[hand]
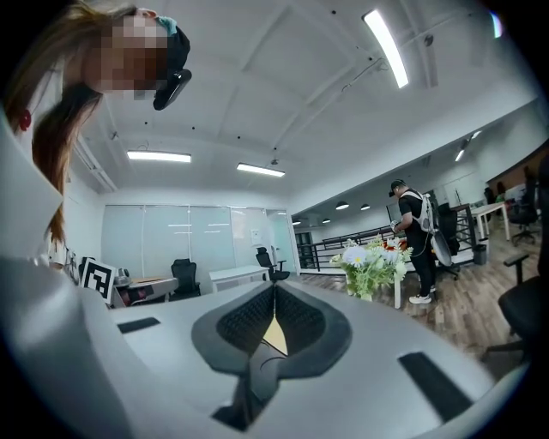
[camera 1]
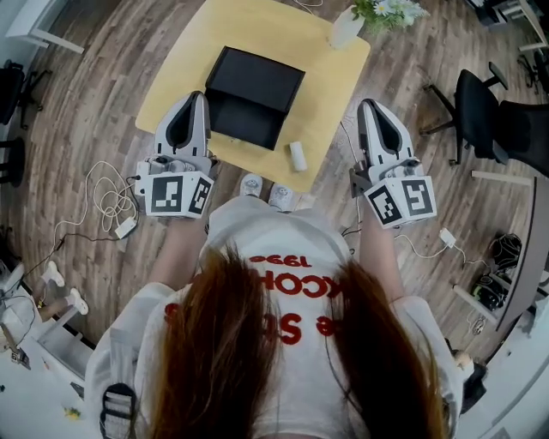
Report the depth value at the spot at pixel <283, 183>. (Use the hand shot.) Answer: 4.79 meters
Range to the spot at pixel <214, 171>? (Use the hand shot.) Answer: 3.46 meters
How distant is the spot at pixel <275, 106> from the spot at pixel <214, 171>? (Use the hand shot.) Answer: 2.39 meters
